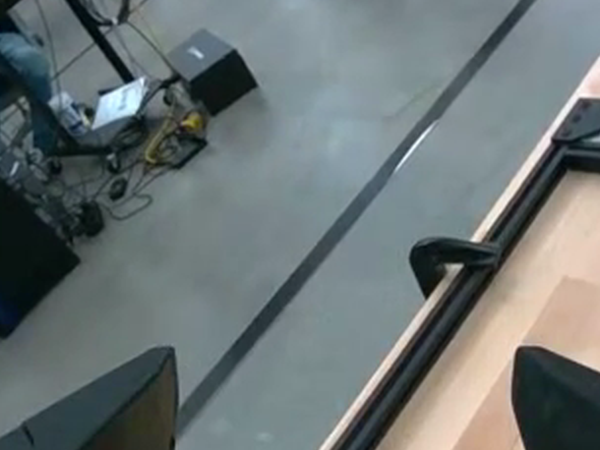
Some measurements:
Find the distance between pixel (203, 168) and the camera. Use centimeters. approximately 286.7 cm
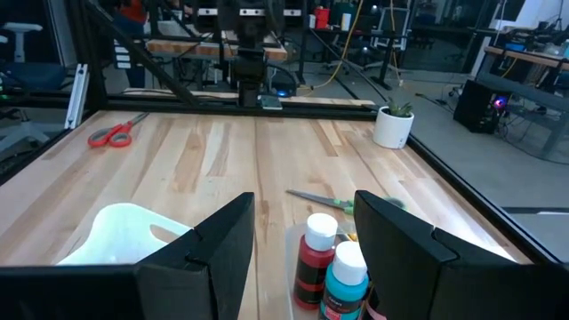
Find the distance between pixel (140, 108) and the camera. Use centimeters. approximately 70.0 cm
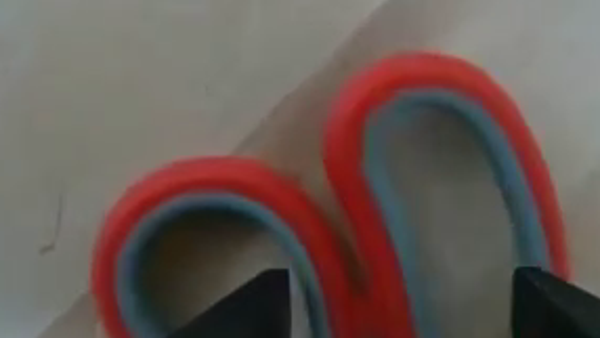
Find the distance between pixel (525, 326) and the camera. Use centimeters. approximately 10.0 cm
